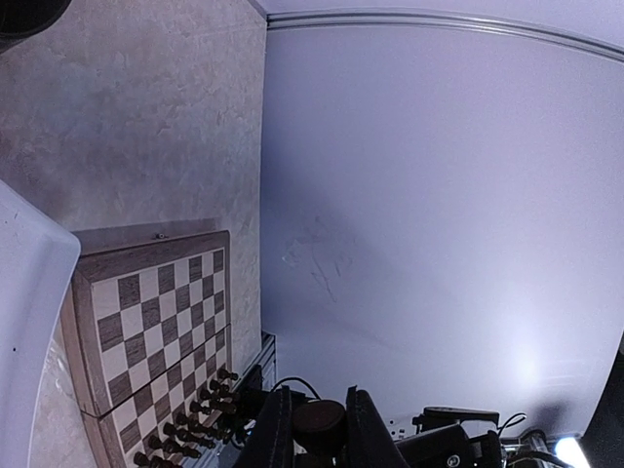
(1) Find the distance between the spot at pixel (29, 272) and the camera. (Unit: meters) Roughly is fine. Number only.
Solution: 0.19
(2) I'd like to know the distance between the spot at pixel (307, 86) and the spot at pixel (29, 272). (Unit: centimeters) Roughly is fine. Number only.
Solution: 64
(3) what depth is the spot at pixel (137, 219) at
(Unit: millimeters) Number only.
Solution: 330
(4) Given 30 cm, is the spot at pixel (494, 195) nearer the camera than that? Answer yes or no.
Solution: no
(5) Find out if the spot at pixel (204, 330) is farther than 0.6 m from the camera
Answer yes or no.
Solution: no
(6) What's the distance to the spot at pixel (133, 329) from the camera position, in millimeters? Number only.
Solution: 291
